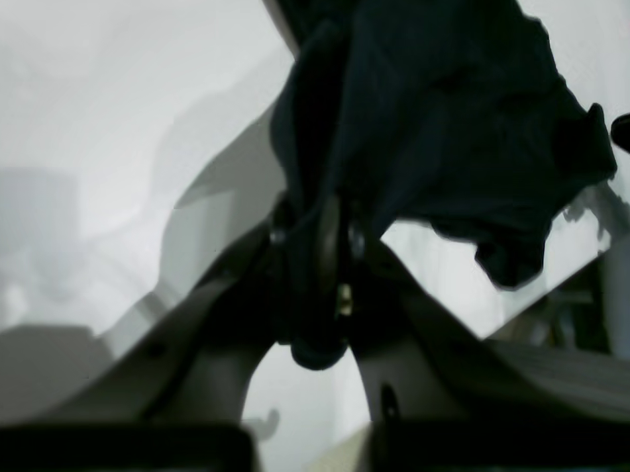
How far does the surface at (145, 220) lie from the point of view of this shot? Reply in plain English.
About 18.7 centimetres from the camera.
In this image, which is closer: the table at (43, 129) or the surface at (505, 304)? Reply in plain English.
The table at (43, 129) sits closer.
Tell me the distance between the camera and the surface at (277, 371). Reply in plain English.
Maybe 21.8 centimetres.
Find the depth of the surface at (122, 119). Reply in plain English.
Close to 18.6 centimetres.
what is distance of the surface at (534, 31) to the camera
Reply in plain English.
Roughly 38.6 centimetres.
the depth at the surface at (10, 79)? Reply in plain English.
Close to 16.6 centimetres.
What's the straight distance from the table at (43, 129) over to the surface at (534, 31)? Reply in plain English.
Roughly 45.5 centimetres in a straight line.
